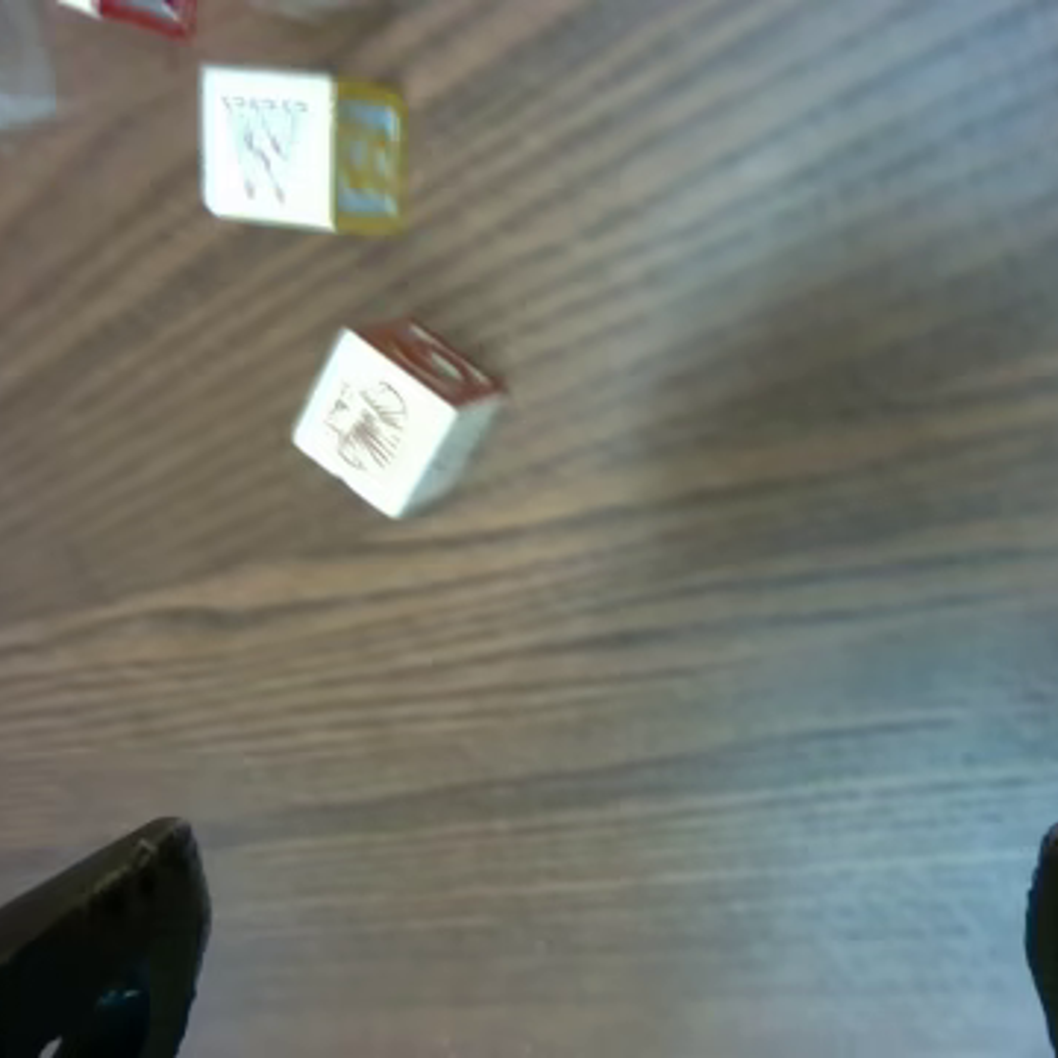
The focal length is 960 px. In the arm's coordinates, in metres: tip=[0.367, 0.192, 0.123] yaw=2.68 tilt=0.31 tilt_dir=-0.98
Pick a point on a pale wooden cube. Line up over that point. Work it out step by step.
Pale wooden cube: at (401, 401)
Spot straight below the gripper: (770, 530)
Gap right in the picture ≈ -0.075 m
Gap up in the picture ≈ 0.030 m
Picture right, in the arm's axes = (cos(yaw), sin(yaw)) = (cos(2.68), sin(2.68)) = (-0.895, 0.445)
Picture up, in the arm's axes = (-sin(yaw), cos(yaw)) = (-0.445, -0.895)
Move = gap right * picture right + gap up * picture up = -0.075 * (-0.895, 0.445) + 0.030 * (-0.445, -0.895) = (0.054, -0.060) m
New position = tip + move = (0.367, 0.192) + (0.054, -0.060) = (0.421, 0.132) m
Length of the move = sqrt(0.054^2 + (-0.060)^2) = 0.081 m
Lined up to begin with (within 0.02 m)? 0.081 >= 0.02, so no
